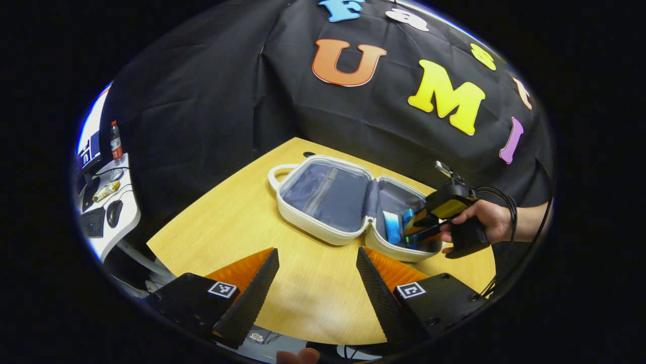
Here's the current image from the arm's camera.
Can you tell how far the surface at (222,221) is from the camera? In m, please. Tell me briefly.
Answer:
It's 0.280 meters away.
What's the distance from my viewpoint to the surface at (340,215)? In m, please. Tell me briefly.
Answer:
0.324 meters.
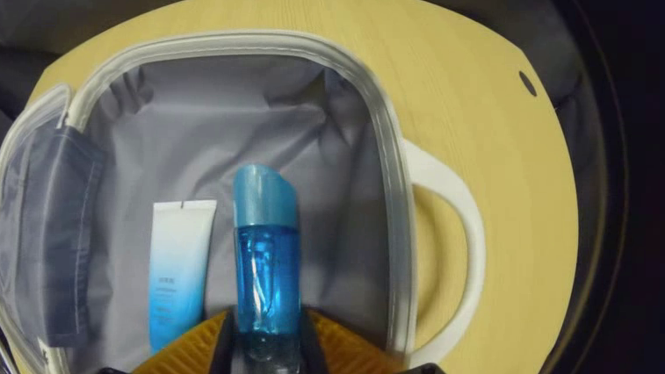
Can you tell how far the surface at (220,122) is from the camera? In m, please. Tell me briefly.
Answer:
It's 0.213 meters away.
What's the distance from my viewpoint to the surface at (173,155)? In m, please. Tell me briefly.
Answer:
0.202 meters.
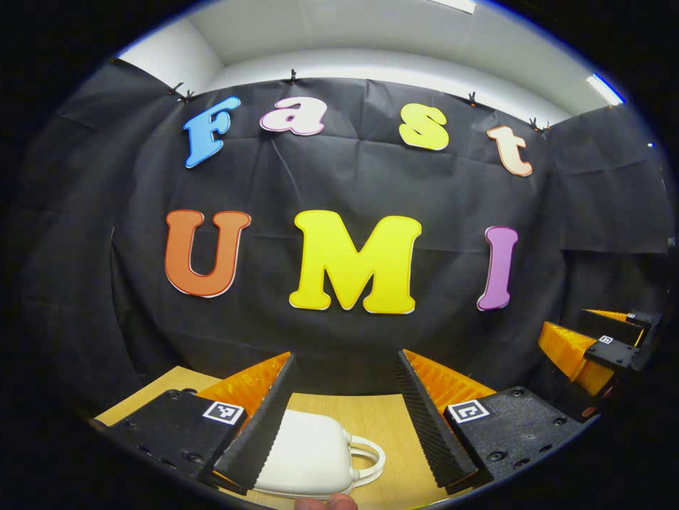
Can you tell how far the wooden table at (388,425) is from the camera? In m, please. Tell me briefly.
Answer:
It's 0.427 meters away.
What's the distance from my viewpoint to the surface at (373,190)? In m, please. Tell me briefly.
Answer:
0.590 meters.
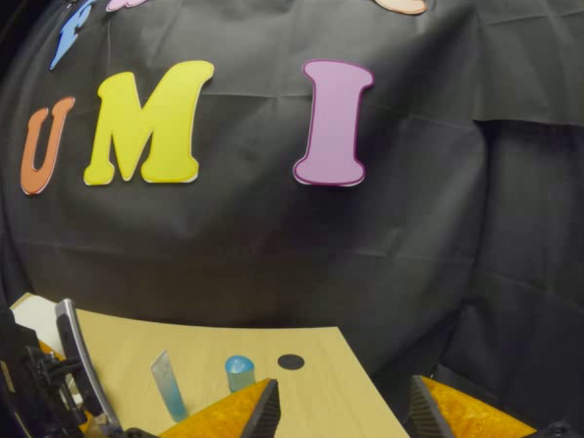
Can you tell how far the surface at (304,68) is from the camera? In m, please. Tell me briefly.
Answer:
It's 0.716 meters away.
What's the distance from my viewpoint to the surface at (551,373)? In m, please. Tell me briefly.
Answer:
0.562 meters.
